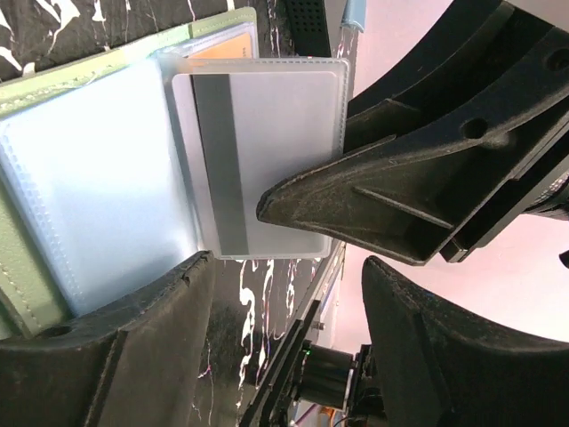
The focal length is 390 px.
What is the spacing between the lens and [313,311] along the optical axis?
0.490m

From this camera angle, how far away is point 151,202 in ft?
0.419

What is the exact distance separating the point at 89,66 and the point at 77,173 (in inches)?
1.18

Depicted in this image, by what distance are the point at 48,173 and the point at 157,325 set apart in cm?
4.3

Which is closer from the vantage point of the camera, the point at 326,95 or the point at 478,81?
the point at 326,95

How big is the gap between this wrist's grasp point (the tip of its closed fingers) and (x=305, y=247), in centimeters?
2.2

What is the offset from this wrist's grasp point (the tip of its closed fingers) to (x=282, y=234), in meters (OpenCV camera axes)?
(-0.002, -0.010, 0.015)

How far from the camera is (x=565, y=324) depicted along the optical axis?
0.602 meters

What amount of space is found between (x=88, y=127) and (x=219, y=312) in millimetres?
143

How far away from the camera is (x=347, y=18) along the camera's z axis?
0.361 meters

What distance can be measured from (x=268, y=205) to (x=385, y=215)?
0.049 m

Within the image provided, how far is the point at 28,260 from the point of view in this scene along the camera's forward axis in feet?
0.300

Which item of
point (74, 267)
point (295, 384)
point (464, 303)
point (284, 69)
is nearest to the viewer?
point (74, 267)

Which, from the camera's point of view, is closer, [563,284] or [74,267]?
[74,267]

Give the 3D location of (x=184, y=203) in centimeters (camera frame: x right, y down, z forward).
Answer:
(-3.8, -0.4, 14.8)

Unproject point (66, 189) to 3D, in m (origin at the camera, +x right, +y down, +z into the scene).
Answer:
(-0.053, -0.006, 0.095)

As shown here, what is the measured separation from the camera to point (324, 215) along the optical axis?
5.98 inches

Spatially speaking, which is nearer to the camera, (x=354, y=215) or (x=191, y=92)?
(x=191, y=92)

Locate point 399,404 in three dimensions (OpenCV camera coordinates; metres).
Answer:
(0.030, 0.050, 0.098)

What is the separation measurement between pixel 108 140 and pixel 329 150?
74mm

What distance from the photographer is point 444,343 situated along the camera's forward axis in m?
0.070

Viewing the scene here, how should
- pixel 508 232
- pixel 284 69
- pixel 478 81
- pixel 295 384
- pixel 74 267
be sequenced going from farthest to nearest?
pixel 508 232, pixel 295 384, pixel 478 81, pixel 284 69, pixel 74 267

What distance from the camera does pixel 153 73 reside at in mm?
122

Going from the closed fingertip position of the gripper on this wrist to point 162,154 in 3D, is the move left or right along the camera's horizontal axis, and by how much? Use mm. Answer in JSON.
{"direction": "left", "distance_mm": 42}

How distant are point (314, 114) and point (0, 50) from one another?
0.283 ft

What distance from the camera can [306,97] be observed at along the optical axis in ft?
0.421

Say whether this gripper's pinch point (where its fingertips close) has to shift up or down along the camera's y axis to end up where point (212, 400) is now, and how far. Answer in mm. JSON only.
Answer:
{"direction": "down", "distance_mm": 93}
